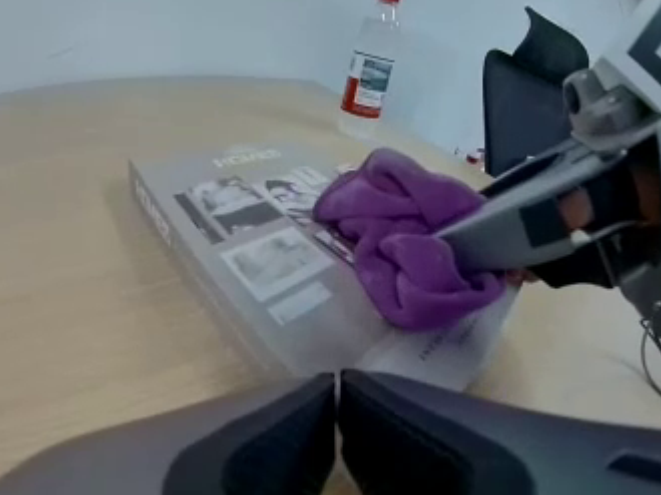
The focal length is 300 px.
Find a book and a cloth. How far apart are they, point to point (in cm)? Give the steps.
Book: pixel (231, 213), depth: about 18.6 cm
Cloth: pixel (385, 207), depth: about 16.6 cm
Offset across the image: about 9.4 cm
Depth offset = 18.6 - 16.6 = 2.0 cm
Straight-line distance = sqrt(offset across the image^2 + depth offset^2) = sqrt(9.4^2 + 2.0^2) = 9.6 cm
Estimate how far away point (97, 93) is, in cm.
47.0
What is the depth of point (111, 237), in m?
0.194
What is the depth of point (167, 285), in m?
0.173
